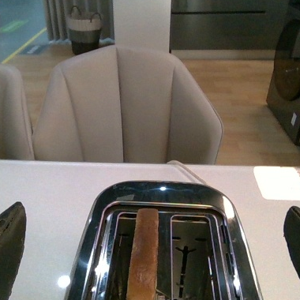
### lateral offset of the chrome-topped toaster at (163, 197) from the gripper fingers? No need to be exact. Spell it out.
Right by three centimetres

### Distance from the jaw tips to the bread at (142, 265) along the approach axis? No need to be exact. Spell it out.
Seven centimetres

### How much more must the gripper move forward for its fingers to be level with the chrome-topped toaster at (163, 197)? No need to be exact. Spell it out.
Eighteen centimetres

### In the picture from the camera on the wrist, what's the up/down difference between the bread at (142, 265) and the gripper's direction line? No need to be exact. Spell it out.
Down by ten centimetres

